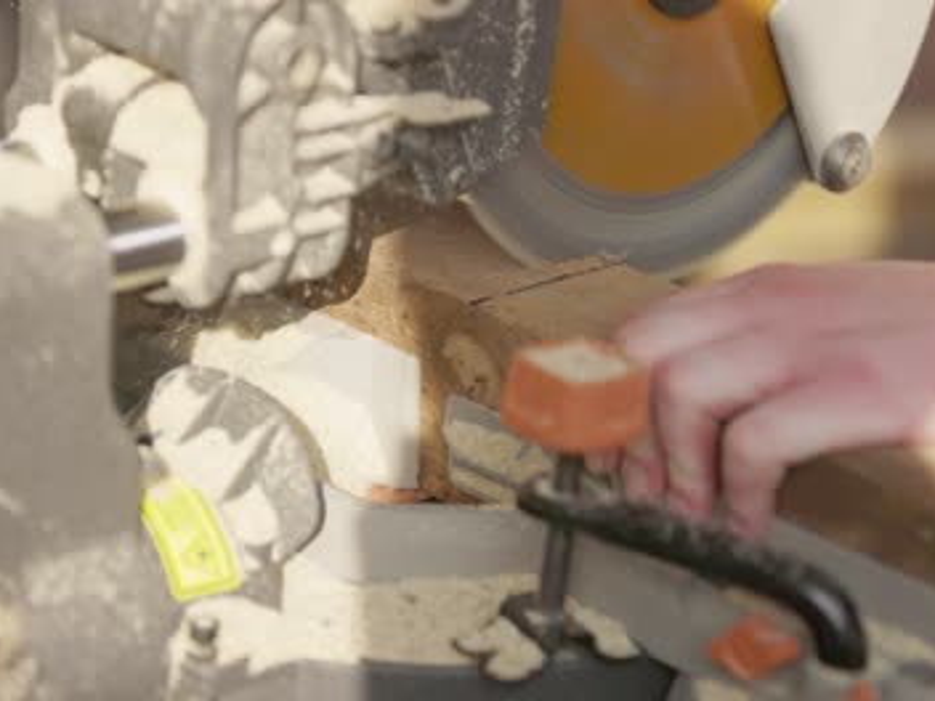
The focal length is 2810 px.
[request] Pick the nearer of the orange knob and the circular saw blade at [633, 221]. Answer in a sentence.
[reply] The nearer one is the orange knob.
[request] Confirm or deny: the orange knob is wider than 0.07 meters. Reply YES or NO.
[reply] NO.
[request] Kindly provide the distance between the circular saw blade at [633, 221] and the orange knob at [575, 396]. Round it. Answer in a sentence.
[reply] The distance is about 0.5 meters.
